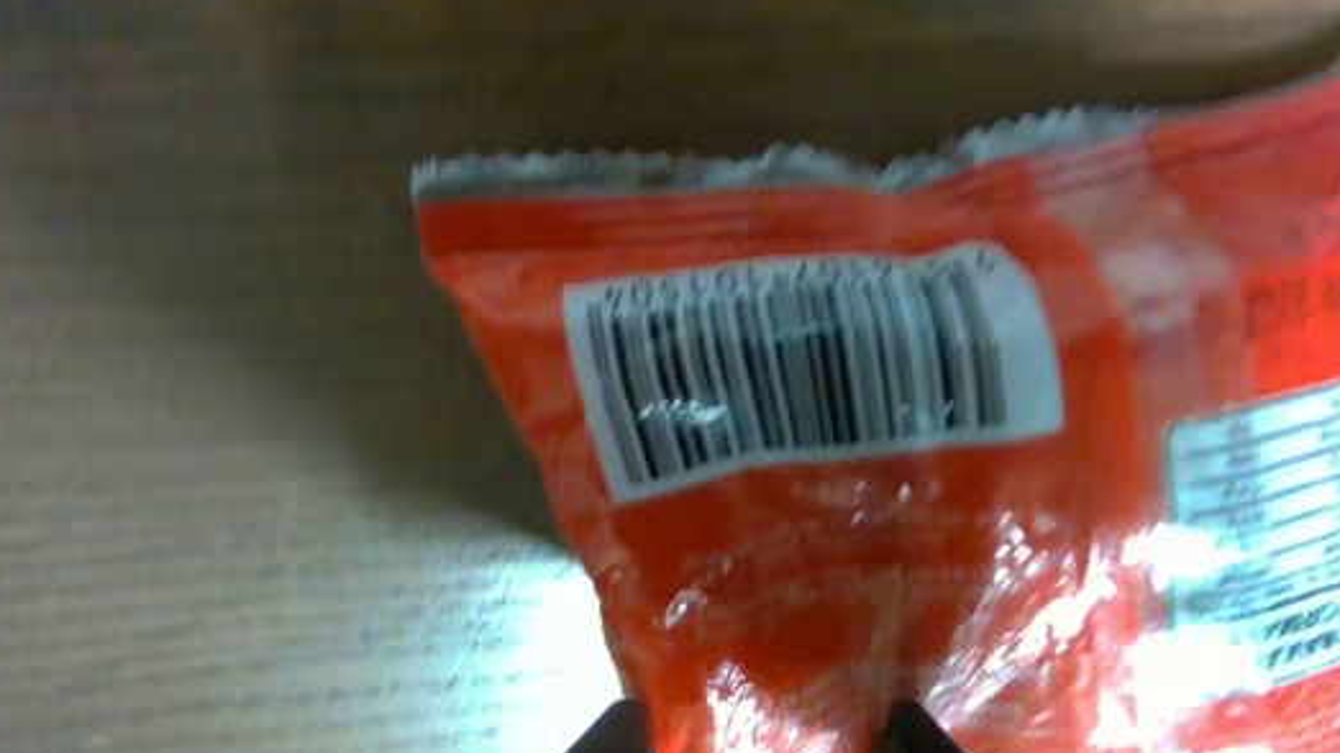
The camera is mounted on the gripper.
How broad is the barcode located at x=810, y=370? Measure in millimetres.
Somewhere near 19 mm.
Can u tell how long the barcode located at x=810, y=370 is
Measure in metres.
close to 0.045 m
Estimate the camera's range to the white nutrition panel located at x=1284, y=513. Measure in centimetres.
Estimated at 8.8 cm.
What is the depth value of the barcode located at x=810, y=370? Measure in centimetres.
It's about 7.7 cm away.
